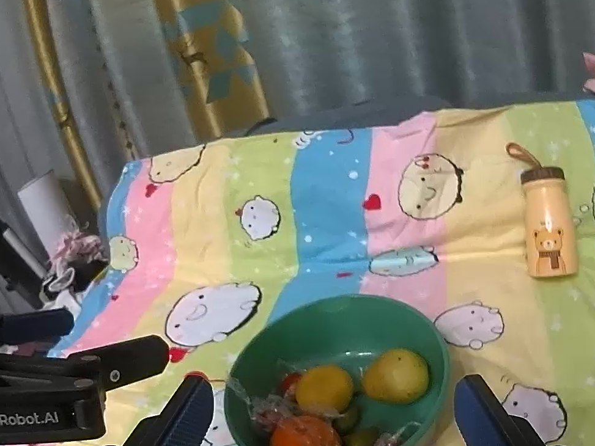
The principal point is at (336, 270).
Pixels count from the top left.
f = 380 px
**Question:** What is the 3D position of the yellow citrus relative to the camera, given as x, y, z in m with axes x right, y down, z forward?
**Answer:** (-0.010, 0.103, 0.353)

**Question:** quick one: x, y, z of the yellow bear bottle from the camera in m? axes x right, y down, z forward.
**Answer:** (0.270, -0.071, 0.416)

